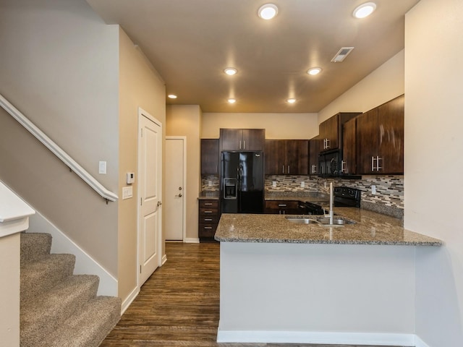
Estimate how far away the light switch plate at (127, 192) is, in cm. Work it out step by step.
Opposite edges: (127, 185), (127, 199)
Real size ≈ 13.2 cm
Apparent size = 199 − 185 = 14 px
Focal length ≈ 240 px
Distance from the camera = focal length × real size / apparent size = 240 × 13.2 / 14 = 226.3 cm
